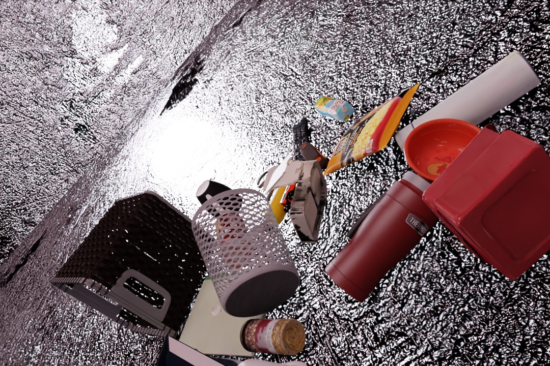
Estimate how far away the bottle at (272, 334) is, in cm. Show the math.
Opposite edges: (240, 337), (305, 337)
Real span parallel to the image plane ≈ 10.8 cm
Span in the image = 305 - 240 = 65 px
Focal length ≈ 470 px
Depth = focal length × real span / span in the image = 470 × 10.8 / 65 = 78.1 cm
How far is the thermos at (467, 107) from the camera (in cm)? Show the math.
Opposite edges: (403, 150), (530, 65)
Real span parallel to the image plane ≈ 25.1 cm
Span in the image = √((530 - 403)² + (150 - 65)²) = 153 px
Depth = focal length × real span / span in the image = 470 × 25.1 / 153 = 77.1 cm
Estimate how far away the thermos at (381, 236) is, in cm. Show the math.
Opposite edges: (429, 183), (335, 283)
Real span parallel to the image plane ≈ 21.1 cm
Span in the image = √((429 - 335)² + (283 - 183)²) = 137 px
Depth = focal length × real span / span in the image = 470 × 21.1 / 137 = 72.4 cm
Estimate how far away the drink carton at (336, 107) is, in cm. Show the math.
Opposite edges: (315, 102), (352, 114)
Real span parallel to the image plane ≈ 9.2 cm
Span in the image = √((352 - 315)² + (114 - 102)²) = 39 px
Depth = focal length × real span / span in the image = 470 × 9.2 / 39 = 110.9 cm
